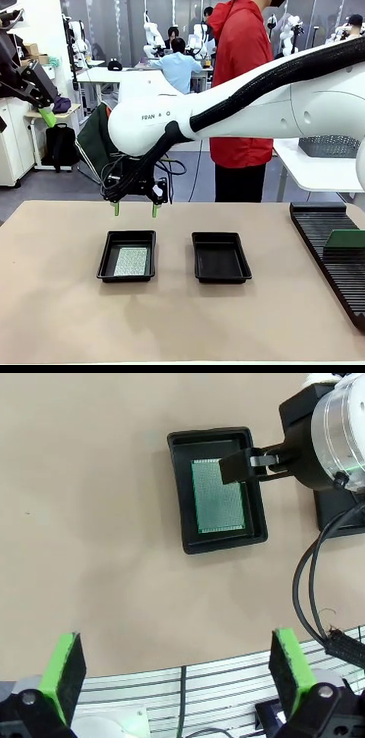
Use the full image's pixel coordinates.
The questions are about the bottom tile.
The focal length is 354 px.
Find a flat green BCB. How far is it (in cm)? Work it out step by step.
Pixel: (218, 496)
Edge pixels: (214, 460), (221, 531)
Span in pixels = √((221 − 214)² + (531 − 460)²) = 71 px
Actual span ≈ 11.8 cm
Depth = focal length × actual span / span in pixels = 354 × 11.8 / 71 = 58.8 cm
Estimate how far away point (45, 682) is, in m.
0.108
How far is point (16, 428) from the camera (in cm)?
52.4
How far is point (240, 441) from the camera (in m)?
0.572
